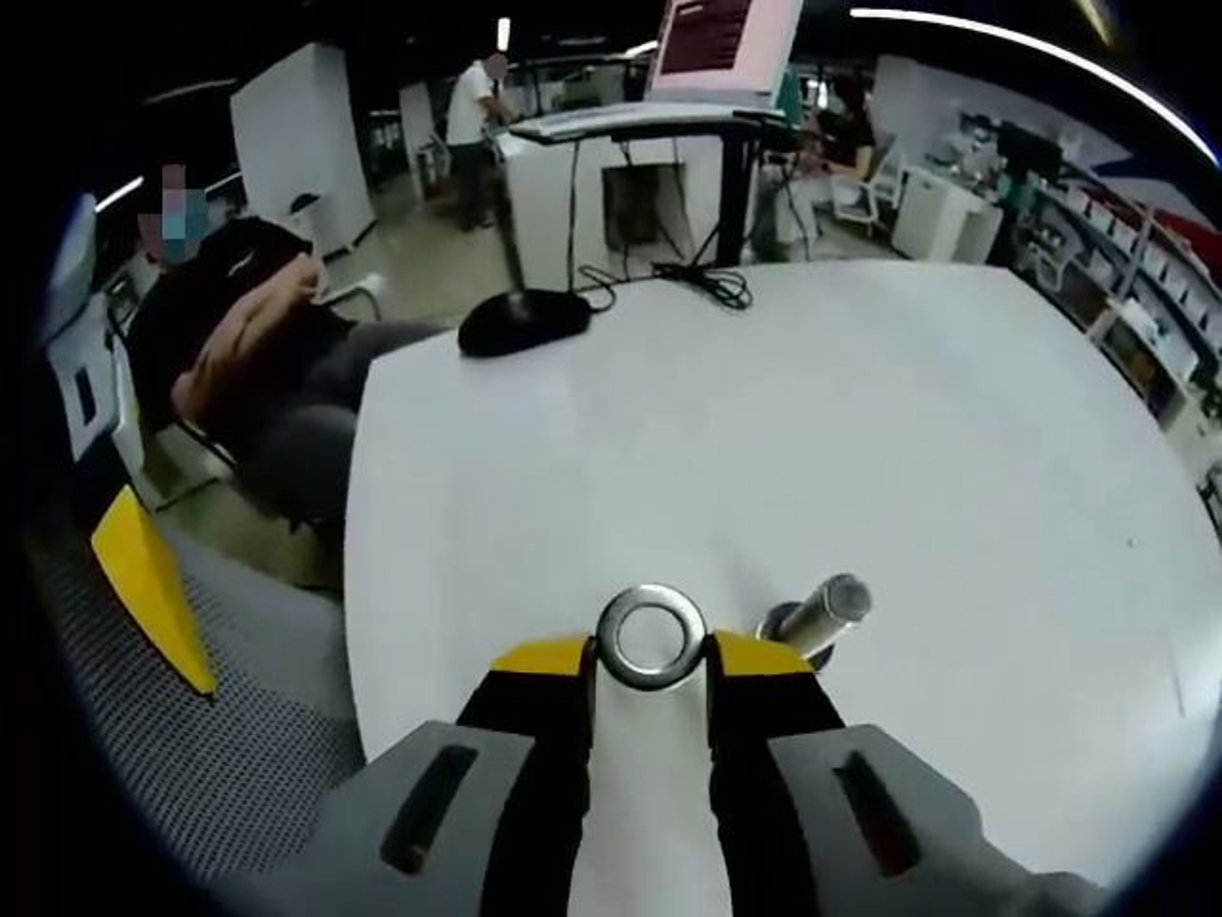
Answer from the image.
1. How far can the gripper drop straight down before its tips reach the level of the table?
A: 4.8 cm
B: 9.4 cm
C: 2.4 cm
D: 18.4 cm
A
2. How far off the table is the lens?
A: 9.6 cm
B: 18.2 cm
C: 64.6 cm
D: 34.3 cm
B
